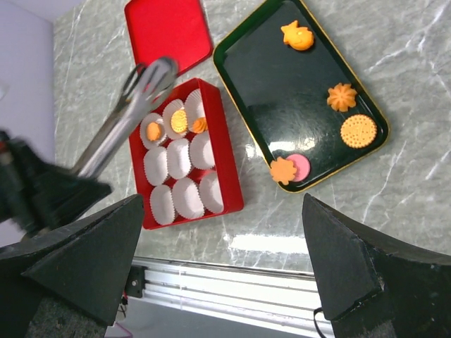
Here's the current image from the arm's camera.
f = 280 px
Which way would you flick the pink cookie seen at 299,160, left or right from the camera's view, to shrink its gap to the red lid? left
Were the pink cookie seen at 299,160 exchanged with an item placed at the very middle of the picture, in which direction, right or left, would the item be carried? right
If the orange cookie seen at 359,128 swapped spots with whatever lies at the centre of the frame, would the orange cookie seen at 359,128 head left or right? left
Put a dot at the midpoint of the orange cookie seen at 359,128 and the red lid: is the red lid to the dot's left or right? left
